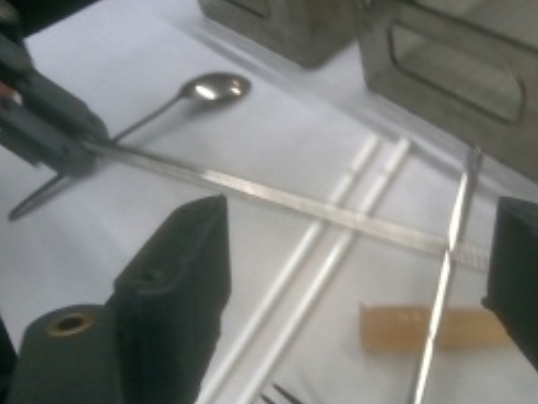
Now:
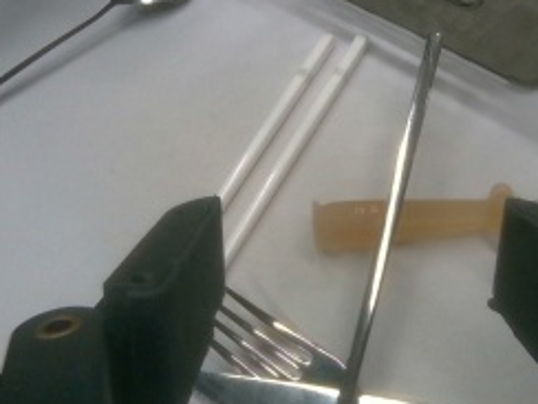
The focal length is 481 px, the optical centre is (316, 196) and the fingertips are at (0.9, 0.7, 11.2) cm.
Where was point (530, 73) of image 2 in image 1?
out of view
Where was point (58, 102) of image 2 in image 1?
[128, 187]
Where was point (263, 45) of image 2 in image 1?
[314, 141]
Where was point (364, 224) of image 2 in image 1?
[408, 329]
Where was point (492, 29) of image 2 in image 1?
[530, 142]
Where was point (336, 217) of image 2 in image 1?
[381, 321]
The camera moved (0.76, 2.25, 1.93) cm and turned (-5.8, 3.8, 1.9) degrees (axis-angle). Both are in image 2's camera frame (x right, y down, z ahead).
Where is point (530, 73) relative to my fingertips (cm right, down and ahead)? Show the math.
Match in image 1: out of view, so can't triangulate
Depth ≈ 21.5 cm
Right of the camera = (x - centre x) × depth / focal length = (530 - 316) × 21.5 / 481 = 9.6 cm
Down from the camera = (y - centre y) × depth / focal length = (73 - 196) × 21.5 / 481 = -5.5 cm
Offset = (right, down, depth) - fingertips = (9.6, -5.5, 21.5) - (0.9, 0.7, 11.2) = (8.7, -6.2, 10.3) cm
Between the fingers? no
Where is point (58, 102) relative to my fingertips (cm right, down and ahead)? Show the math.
Match in image 1: (128, 187)
Lens distortion: small
With the camera's turn undone = (128, 187) rotated by (5.8, -3.8, -1.9) degrees = (88, 144)
Disparity in y = 144 - 102 = 42 px
Pixels from centre = 144 - 196 = -52 px
Depth = (focal length × move down - pixels from centre × move ahead) / disparity = (481 × 2.25 - (-52) × 1.93) / 42 = (1082.25 - (-100.36)) / 42 = 1182.61 / 42 = 28.2 cm
Right of the camera = (x - centre x) × depth / focal length = (58 - 316) × 28.2 / 481 = -15.1 cm
Down from the camera = (y - centre y) × depth / focal length = (102 - 196) × 28.2 / 481 = -5.5 cm
Offset = (right, down, depth) - fingertips = (-15.1, -5.5, 28.2) - (0.9, 0.7, 11.2) = (-16.0, -6.2, 17.0) cm
Between the fingers? no
